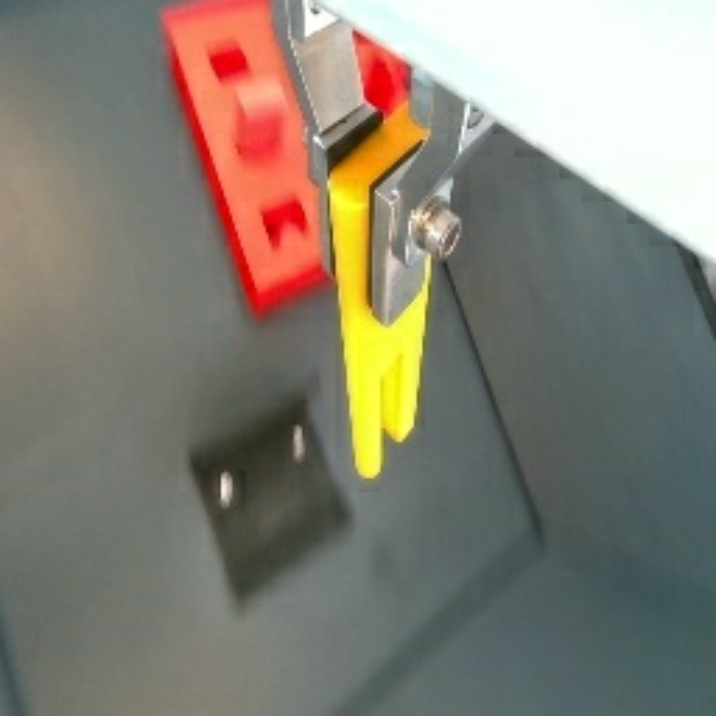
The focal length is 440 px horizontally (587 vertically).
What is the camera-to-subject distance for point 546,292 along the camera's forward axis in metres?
0.475

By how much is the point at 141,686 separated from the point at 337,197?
383 mm

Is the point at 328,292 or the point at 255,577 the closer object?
the point at 255,577

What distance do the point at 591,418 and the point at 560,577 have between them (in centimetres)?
13.3

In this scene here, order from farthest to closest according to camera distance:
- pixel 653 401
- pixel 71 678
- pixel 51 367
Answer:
pixel 653 401, pixel 51 367, pixel 71 678

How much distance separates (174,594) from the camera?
0.385 meters

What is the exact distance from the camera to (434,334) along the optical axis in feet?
1.674

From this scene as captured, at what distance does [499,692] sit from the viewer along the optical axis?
0.404 metres

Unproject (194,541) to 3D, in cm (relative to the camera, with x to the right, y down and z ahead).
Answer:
(-14.2, 12.6, 39.7)

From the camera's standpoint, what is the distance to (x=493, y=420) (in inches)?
20.27

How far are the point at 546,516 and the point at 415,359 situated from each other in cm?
37.9

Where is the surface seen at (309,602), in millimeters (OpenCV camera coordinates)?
(-39, 177, 418)

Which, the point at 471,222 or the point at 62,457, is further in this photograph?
the point at 471,222

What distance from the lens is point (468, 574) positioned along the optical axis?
47.3 cm

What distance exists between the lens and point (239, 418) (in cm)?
42.7

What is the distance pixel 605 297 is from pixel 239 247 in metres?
0.374

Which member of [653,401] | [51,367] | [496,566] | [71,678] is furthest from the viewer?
[496,566]

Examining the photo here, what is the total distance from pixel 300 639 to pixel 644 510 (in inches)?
14.41

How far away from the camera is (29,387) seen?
0.377 metres

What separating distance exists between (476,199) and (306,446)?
0.284m

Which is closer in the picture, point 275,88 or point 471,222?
point 275,88

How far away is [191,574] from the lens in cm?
39.2

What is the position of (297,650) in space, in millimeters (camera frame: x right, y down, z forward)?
(-49, 207, 408)
